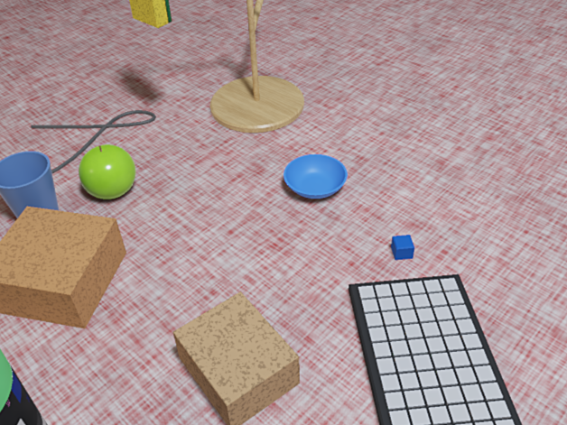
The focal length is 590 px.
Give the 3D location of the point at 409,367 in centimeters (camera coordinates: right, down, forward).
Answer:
(12.7, 15.7, 60.4)

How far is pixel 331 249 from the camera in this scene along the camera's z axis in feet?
2.449

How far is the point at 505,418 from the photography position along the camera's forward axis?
56.7 centimetres

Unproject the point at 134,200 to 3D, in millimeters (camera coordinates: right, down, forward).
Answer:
(-212, -17, 824)

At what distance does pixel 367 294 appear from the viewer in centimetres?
67.2

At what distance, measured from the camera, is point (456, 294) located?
0.669 meters

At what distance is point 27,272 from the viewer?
0.648 m

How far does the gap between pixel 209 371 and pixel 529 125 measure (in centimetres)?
64.3

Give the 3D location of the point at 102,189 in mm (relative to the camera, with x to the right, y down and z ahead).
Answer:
(-246, -31, 788)

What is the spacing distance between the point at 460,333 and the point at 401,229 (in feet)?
0.569

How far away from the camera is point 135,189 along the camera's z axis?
2.764 ft

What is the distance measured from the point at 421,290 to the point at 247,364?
225 millimetres

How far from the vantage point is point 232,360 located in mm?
576

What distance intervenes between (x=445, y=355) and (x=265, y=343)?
7.33 inches

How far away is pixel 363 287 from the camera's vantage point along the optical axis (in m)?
0.680

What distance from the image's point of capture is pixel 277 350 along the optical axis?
1.911 feet
